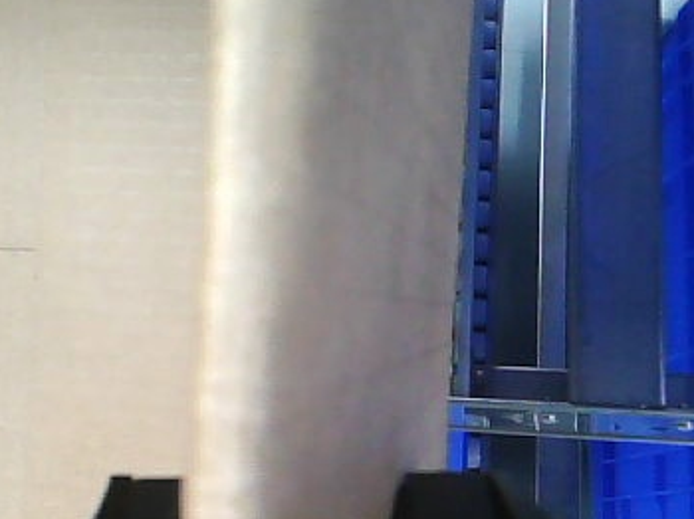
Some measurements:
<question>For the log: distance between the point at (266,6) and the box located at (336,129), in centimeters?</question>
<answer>1.3 cm</answer>
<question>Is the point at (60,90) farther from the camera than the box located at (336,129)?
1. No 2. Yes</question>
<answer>2</answer>
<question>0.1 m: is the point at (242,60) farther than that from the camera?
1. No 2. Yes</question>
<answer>1</answer>
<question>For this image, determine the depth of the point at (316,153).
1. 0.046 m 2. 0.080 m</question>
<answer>2</answer>
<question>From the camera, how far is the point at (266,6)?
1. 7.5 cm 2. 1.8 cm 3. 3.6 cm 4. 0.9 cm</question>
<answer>1</answer>
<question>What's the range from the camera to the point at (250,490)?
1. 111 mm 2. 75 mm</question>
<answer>2</answer>
